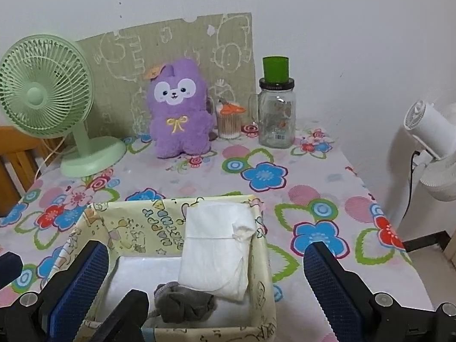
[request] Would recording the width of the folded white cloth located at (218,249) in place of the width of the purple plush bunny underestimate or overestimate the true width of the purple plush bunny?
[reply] underestimate
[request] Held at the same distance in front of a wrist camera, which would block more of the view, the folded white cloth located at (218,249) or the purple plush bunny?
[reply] the purple plush bunny
